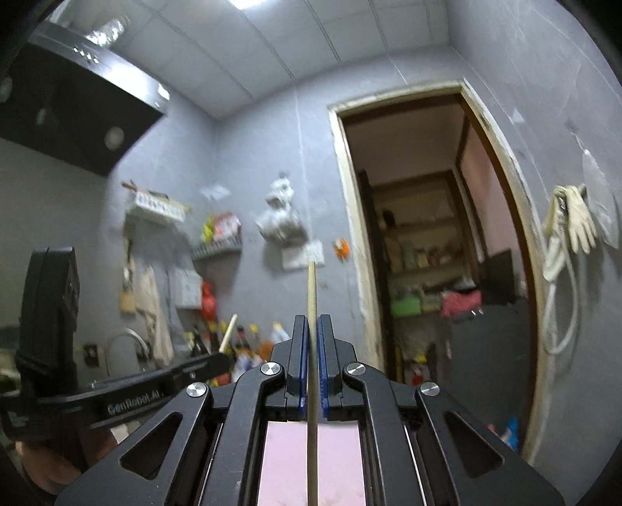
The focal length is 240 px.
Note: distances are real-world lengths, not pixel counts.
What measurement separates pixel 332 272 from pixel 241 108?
123.3cm

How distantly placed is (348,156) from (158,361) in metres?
1.143

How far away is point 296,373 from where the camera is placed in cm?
7.5

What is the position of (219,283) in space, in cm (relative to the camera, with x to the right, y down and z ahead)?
(-43.0, 11.1, 109.7)

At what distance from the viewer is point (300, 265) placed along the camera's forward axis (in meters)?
0.932

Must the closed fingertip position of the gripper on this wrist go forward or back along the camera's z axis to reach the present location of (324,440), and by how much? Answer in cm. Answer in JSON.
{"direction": "forward", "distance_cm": 26.5}

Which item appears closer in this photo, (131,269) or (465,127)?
(131,269)

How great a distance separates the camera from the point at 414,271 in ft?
6.351

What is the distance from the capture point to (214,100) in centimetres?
118.2

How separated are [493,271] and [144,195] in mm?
1809

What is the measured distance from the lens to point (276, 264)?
0.981m

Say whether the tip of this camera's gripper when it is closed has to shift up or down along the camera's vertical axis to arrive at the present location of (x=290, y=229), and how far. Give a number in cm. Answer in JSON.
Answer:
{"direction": "up", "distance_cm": 15.1}

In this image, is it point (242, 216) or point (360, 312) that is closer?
point (360, 312)

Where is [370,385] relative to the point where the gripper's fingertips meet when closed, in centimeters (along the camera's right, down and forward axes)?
(1.9, 0.5, -5.9)

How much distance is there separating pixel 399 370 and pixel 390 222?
4.189 feet

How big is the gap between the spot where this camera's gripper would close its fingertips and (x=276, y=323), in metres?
0.846

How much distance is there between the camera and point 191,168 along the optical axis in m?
1.120

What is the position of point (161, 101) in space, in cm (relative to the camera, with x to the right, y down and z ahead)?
(-42.9, -46.1, 48.4)

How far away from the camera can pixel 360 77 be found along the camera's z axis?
96.7cm

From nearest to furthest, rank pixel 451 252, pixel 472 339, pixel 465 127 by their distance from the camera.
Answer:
pixel 472 339, pixel 465 127, pixel 451 252

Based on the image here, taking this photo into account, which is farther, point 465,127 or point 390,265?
point 390,265

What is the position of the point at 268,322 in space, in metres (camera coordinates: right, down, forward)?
(-0.167, 0.255, 0.955)

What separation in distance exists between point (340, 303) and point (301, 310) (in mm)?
159

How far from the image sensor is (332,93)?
3.351 feet

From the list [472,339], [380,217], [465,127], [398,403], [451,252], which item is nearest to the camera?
[398,403]

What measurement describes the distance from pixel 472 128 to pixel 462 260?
1113 millimetres

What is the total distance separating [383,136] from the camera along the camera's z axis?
1.748 m
